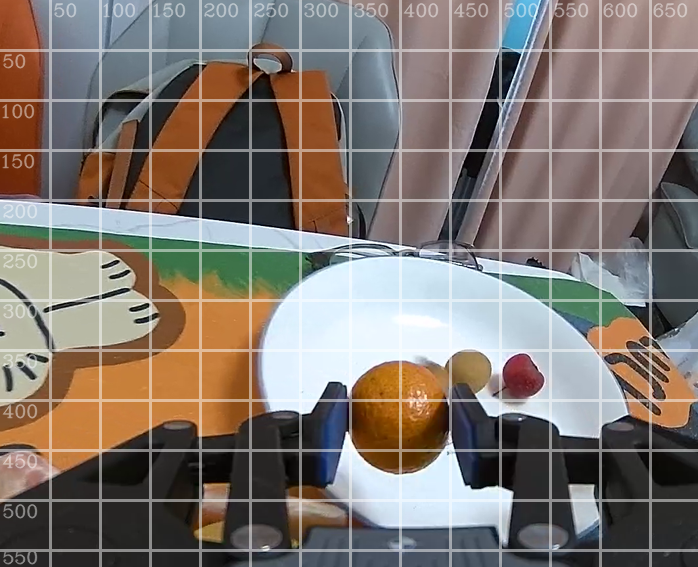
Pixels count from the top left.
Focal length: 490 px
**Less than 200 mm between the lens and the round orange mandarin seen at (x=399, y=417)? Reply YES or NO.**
YES

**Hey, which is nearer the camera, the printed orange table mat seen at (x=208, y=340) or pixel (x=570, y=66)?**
the printed orange table mat seen at (x=208, y=340)

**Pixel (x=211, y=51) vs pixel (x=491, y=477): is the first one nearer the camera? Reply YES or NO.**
NO

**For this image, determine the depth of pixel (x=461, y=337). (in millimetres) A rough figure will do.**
308 mm

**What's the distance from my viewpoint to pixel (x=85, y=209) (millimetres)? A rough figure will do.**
362 mm

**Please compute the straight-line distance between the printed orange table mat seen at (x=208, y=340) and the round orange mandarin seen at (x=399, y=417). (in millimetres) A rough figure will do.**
182 mm

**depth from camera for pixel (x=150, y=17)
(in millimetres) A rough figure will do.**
618 mm

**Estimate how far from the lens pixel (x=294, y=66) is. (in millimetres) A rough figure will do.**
672 mm

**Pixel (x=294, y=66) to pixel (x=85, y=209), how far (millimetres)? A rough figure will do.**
426 mm

